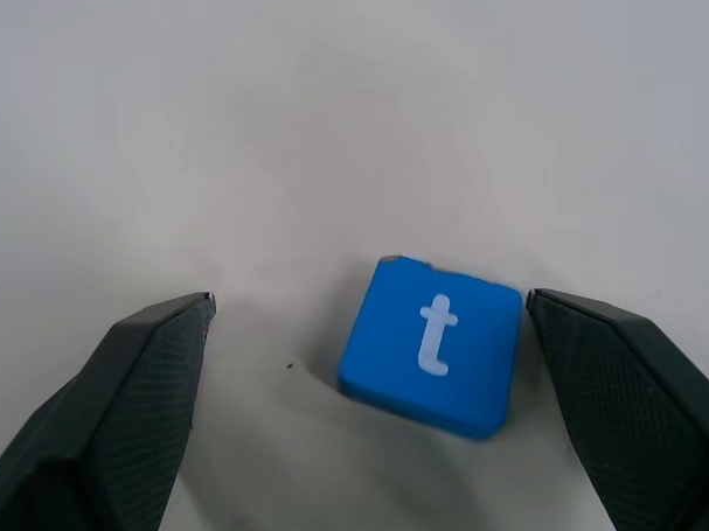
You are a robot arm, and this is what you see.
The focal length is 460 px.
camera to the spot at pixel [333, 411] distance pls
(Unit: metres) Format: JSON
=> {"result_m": 0.097}
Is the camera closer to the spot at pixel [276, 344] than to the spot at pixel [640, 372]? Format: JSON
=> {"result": false}
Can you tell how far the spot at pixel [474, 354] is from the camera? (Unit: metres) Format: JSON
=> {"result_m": 0.094}
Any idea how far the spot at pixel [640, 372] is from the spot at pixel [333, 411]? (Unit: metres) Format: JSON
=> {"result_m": 0.058}
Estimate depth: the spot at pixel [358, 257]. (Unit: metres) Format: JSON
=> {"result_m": 0.115}
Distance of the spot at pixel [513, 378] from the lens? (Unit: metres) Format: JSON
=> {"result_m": 0.103}
